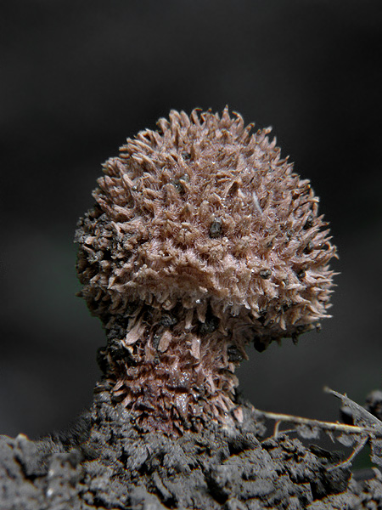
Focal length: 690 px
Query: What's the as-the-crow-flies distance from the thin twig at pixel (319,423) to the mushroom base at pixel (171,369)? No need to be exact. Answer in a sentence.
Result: The vector from the thin twig at pixel (319,423) to the mushroom base at pixel (171,369) has a length of 2 cm.
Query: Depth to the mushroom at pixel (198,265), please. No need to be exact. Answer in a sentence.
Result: The mushroom at pixel (198,265) is at a depth of 7 cm.
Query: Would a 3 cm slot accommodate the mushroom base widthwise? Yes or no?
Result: yes
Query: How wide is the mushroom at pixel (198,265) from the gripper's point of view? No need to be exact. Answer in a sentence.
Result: Measured across, the mushroom at pixel (198,265) comes to 3 cm.
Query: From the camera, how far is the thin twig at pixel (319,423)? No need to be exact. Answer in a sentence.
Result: Along the camera's viewing axis, the thin twig at pixel (319,423) is 8 cm out.
